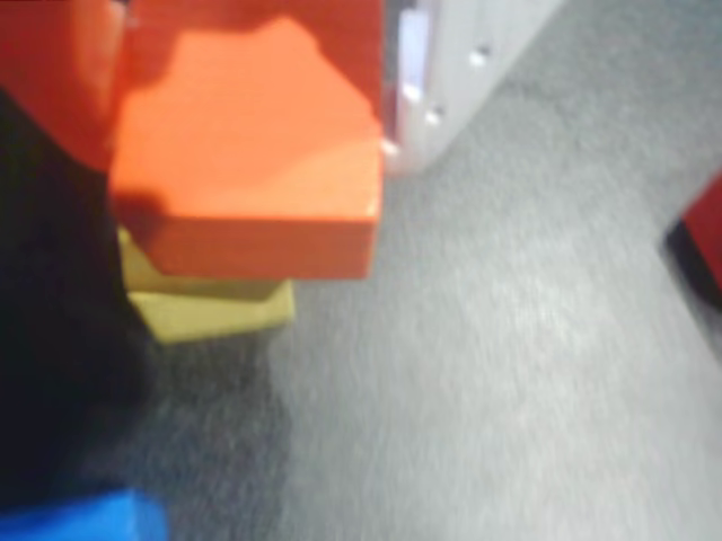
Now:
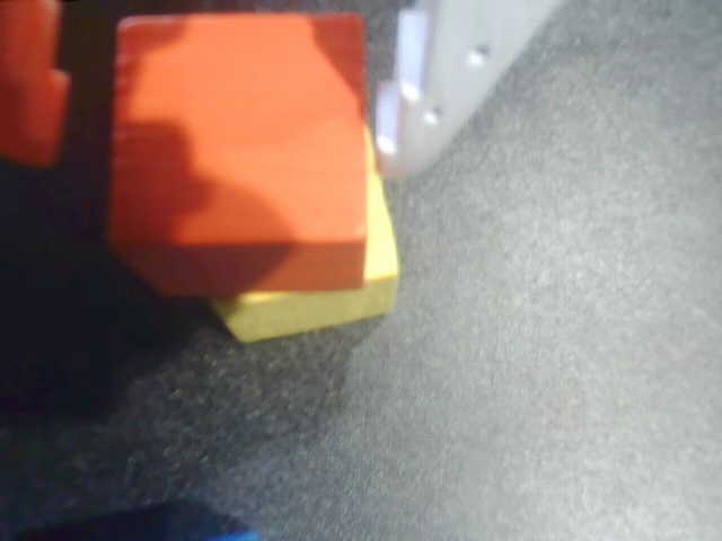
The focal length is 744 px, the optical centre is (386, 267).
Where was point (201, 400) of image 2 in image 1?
[119, 394]
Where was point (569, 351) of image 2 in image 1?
[452, 360]
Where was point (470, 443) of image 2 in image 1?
[359, 439]
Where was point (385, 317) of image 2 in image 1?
[286, 327]
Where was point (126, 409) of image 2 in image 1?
[52, 399]
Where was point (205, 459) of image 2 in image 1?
[120, 445]
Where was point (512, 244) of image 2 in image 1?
[406, 265]
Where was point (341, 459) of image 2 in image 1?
[241, 449]
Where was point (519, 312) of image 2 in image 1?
[409, 325]
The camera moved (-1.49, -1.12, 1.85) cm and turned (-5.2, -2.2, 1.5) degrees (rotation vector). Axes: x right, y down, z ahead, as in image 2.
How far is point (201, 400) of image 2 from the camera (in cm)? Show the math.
In image 1: (119, 394)
Lens distortion: small
Without the rotation = (119, 394) rotated by (5.2, 2.2, -1.5) degrees = (156, 331)
Disparity in y = 331 - 400 = -69 px
Pixels from centre = 331 - 267 = 64 px
Depth = (focal length * move down - pixels from centre * move ahead) / disparity = (744 * (-1.12) - 64 * 1.85) / (-69) = (-833.28 - 118.4) / (-69) = -951.68 / (-69) = 13.8 cm
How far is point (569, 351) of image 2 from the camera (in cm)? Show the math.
In image 1: (452, 360)
Lens distortion: small
Without the rotation = (452, 360) rotated by (5.2, 2.2, -1.5) degrees = (482, 290)
Disparity in x = 482 - 569 = -87 px
Pixels from centre = 482 - 386 = 96 px
Depth = (focal length * move right - pixels from centre * move ahead) / disparity = (744 * (-1.49) - 96 * 1.85) / (-87) = (-1108.56 - 177.6) / (-87) = -1286.16 / (-87) = 14.8 cm
